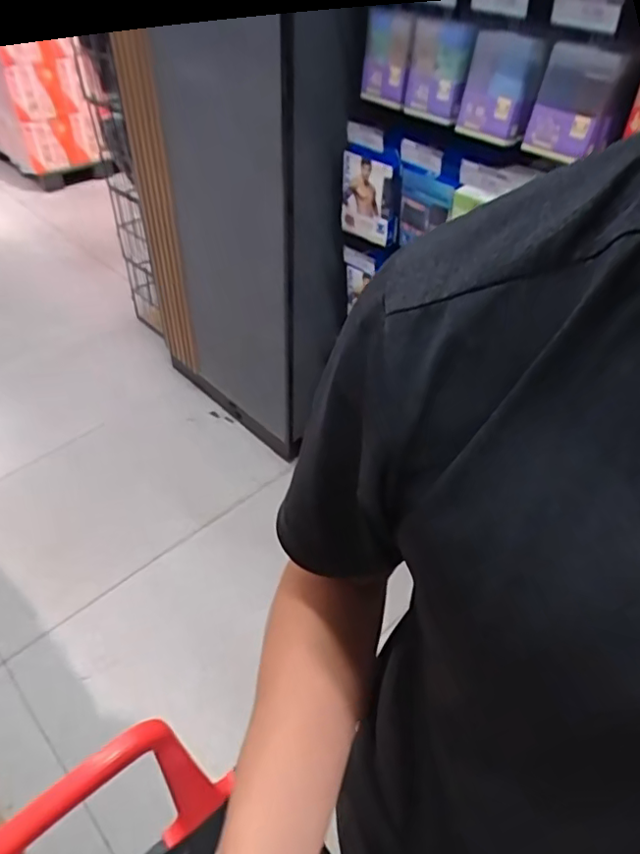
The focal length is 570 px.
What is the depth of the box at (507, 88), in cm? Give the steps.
Opposite edges: (516, 31), (488, 143)
Actual size ≈ 21.2 cm
Size in pixels = √((516 − 488)² + (143 − 31)²) = 115 px
Distance from the camera = focal length × actual size ÷ size in pixels = 570 × 21.2 ÷ 115 = 105.1 cm
